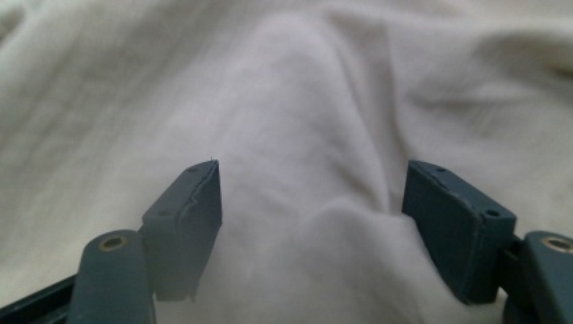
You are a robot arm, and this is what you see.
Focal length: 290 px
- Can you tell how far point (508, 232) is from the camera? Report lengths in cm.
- About 6.9 cm.
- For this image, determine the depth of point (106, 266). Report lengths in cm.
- I'd say 5.7 cm.
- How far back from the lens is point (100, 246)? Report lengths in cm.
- Roughly 6.4 cm.
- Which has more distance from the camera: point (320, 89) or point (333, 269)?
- I think point (320, 89).
